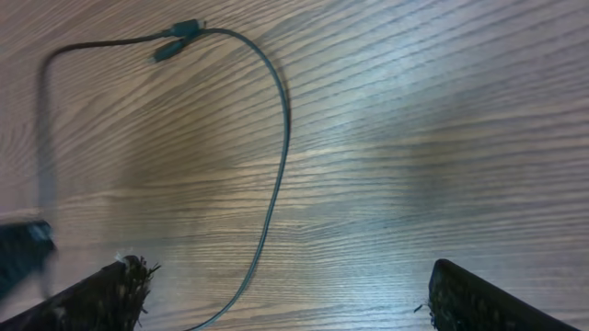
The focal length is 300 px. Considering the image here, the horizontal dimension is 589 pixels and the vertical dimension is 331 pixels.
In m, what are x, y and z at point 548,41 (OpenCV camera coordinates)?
(0.177, -0.084, 0.204)

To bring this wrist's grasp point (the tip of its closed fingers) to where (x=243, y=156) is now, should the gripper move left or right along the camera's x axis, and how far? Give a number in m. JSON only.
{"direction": "left", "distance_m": 0.050}

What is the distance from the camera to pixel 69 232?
450mm

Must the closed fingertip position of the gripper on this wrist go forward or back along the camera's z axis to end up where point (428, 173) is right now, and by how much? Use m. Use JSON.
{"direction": "forward", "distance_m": 0.155}

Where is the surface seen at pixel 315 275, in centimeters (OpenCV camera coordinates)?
(2.4, 11.6, 31.2)

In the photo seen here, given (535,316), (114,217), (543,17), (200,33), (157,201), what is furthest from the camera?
(114,217)

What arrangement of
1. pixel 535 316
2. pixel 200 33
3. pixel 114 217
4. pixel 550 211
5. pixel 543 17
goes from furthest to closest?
pixel 114 217 > pixel 200 33 > pixel 550 211 > pixel 543 17 > pixel 535 316

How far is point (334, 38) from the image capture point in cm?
25.4

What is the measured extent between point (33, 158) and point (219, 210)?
328mm

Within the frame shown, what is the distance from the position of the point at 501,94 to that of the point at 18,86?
0.579 m

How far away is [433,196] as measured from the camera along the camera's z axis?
0.829 feet

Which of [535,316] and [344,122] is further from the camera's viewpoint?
[344,122]

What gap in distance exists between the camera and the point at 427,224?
0.259m

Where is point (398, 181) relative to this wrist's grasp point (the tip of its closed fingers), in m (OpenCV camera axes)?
(0.094, -0.020, 0.165)

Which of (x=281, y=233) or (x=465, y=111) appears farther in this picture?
(x=281, y=233)

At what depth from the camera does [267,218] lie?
31.7 cm

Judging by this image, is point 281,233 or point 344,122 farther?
point 281,233

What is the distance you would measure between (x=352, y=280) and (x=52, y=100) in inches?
17.52

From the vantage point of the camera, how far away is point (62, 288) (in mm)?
491

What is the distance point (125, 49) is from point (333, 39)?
0.787 ft

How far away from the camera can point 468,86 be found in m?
0.226

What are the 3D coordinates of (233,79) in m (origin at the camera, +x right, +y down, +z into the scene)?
(-0.058, -0.084, 0.296)

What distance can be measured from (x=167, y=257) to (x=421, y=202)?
313mm

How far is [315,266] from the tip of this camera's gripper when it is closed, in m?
0.227

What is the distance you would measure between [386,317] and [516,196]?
0.536 feet

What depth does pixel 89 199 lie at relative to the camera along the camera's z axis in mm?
415

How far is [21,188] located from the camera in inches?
18.52
